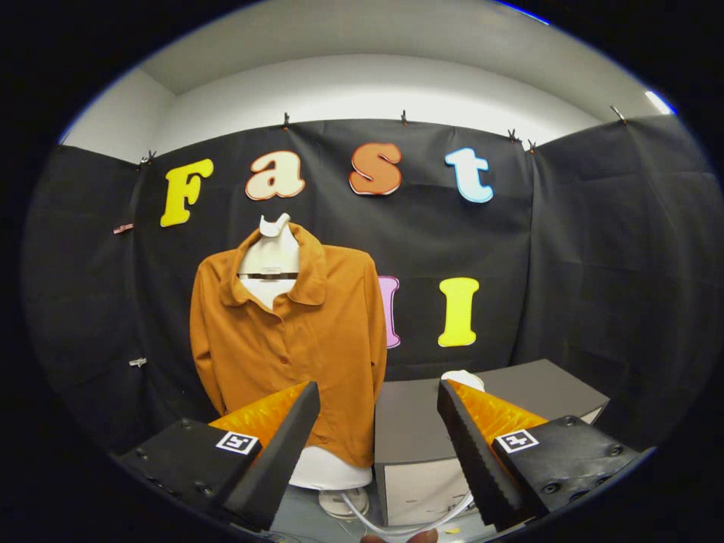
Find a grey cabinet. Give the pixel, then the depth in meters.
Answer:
(413, 422), 0.396 meters

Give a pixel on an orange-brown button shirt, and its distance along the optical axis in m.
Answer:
(289,339), 0.448 m

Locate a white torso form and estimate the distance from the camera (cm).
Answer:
[270, 253], 47.5 cm

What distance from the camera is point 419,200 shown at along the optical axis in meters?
0.86

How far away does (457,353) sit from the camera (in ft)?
2.95

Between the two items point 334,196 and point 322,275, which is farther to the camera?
point 334,196

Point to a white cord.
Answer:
[378, 529]

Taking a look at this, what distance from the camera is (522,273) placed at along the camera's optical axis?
907 mm

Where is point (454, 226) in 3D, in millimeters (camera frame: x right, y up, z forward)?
(345, 198, 873)

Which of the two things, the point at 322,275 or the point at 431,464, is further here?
the point at 322,275

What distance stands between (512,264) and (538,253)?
150mm

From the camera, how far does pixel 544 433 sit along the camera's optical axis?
52 mm

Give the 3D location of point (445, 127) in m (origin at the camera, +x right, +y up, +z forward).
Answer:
(0.346, 0.735, 0.863)

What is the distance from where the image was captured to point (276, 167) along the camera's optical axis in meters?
0.84

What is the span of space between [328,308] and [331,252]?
123 millimetres

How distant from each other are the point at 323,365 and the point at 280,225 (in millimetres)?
328

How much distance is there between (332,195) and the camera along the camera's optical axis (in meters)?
0.86

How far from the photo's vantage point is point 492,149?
86.6 centimetres

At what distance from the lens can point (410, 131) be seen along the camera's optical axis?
85.8 centimetres

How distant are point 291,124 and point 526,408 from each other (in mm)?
1334

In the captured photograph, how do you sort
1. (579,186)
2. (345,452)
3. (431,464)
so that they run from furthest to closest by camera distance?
1. (579,186)
2. (345,452)
3. (431,464)
